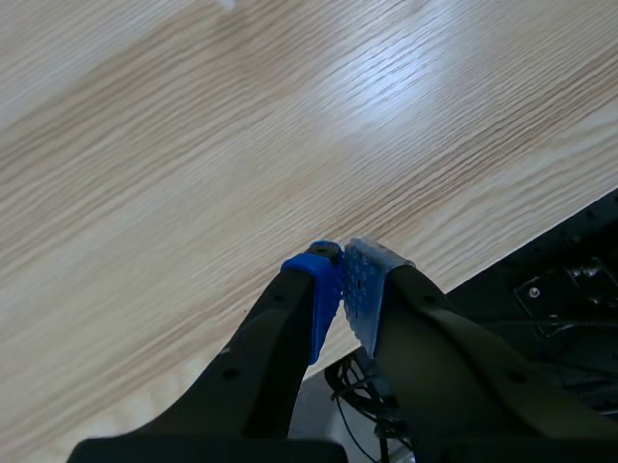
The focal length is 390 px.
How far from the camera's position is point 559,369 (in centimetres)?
36.3

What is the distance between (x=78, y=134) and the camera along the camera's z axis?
0.694ft

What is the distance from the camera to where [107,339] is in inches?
7.58

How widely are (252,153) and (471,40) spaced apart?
12.0 centimetres

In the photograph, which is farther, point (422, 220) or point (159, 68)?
point (159, 68)

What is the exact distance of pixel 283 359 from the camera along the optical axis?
0.078 metres

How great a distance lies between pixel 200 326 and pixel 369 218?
9.6 cm

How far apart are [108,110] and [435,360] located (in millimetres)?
210

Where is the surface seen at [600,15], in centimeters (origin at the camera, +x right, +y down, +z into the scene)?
(13.5, -10.0, 18.0)

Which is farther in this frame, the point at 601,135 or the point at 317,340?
the point at 601,135

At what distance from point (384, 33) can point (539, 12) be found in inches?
2.86

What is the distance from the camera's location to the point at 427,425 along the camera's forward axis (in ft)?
0.263

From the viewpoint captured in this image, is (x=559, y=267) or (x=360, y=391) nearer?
(x=559, y=267)

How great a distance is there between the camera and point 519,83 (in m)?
0.181

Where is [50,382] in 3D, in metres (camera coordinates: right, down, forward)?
(-0.131, 0.076, 0.194)

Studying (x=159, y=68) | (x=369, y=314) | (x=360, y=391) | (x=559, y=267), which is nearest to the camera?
(x=369, y=314)

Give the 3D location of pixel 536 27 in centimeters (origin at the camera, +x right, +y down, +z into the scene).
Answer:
(10.8, -9.7, 18.4)

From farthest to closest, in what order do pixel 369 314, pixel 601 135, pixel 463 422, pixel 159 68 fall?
1. pixel 159 68
2. pixel 601 135
3. pixel 369 314
4. pixel 463 422

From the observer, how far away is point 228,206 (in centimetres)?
19.3

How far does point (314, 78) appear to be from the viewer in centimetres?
19.6

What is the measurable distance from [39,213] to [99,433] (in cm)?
11.9

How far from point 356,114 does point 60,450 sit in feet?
0.720

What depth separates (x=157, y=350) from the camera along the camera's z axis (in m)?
0.188
